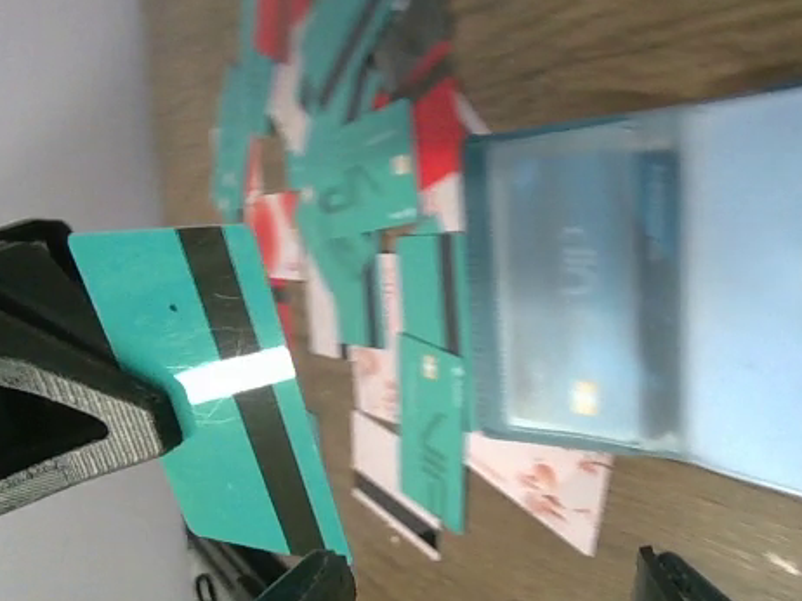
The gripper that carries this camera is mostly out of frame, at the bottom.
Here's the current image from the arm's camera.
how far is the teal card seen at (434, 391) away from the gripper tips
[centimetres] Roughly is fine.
About 22 centimetres from the teal card seen at (434, 391).

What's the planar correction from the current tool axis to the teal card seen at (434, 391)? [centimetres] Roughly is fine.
The sideways and vertical offset from the gripper's axis to the teal card seen at (434, 391) is 3 centimetres to the left and 8 centimetres down.

